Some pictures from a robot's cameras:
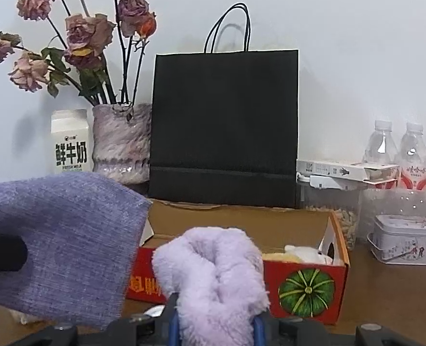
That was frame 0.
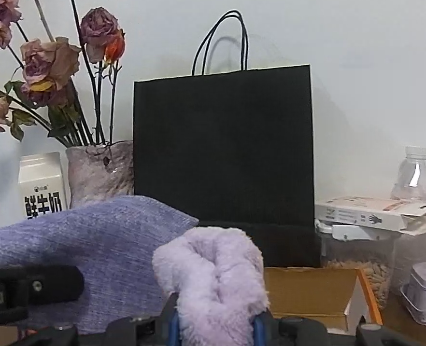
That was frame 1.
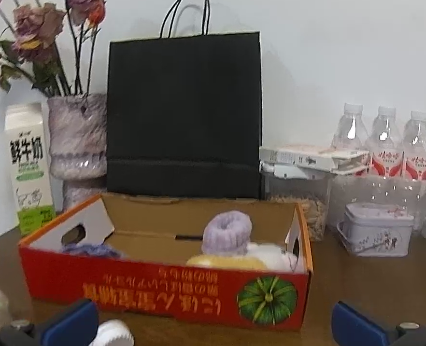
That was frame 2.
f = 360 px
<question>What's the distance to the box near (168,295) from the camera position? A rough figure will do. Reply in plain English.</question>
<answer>The depth of the box near (168,295) is 34 cm.</answer>
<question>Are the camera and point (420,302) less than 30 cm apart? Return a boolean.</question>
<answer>false</answer>
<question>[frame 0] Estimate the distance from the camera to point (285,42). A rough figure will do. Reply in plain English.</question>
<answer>Along the camera's viewing axis, point (285,42) is 65 cm out.</answer>
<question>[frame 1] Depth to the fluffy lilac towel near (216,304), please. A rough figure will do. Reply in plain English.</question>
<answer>The fluffy lilac towel near (216,304) has a depth from the camera of 12 cm.</answer>
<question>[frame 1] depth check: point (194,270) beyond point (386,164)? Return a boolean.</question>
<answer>false</answer>
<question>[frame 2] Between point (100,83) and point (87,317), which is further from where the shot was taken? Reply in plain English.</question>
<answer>Of point (87,317) and point (100,83), the one sitting further away is point (100,83).</answer>
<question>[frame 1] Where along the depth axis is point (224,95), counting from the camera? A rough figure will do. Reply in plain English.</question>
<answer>From the lens, point (224,95) is about 46 cm away.</answer>
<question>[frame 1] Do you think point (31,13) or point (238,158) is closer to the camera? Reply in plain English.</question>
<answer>Of point (31,13) and point (238,158), nearest the camera position is point (238,158).</answer>
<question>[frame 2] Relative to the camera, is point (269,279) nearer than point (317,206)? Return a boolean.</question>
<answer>true</answer>
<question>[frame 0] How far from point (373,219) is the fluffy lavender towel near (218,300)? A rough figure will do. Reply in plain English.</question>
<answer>The straight-line distance between the fluffy lavender towel near (218,300) and point (373,219) is 54 cm.</answer>
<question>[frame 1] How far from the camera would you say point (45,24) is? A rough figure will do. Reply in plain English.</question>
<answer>Judging by eye, point (45,24) is 48 cm from the camera.</answer>
